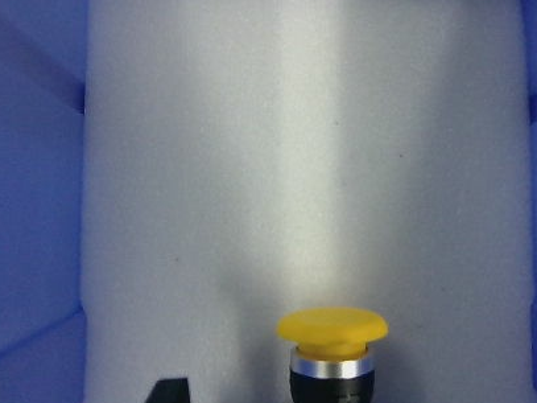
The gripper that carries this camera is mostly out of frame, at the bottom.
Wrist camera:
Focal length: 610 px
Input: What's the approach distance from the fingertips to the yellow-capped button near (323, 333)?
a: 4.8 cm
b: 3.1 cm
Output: a
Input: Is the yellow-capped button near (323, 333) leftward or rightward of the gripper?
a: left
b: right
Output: a
